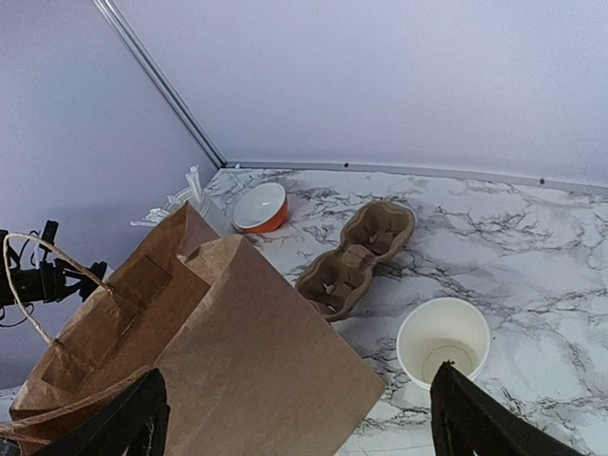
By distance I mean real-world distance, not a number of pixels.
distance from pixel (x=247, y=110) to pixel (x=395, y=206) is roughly 44 cm
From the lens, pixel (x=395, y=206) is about 50 cm away.
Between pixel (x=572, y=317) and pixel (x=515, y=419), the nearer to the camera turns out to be pixel (x=515, y=419).
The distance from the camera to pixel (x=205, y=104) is 81 cm.
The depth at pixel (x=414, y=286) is 45 cm.
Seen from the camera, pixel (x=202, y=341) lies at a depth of 16 cm.
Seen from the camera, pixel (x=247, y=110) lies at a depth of 75 cm.
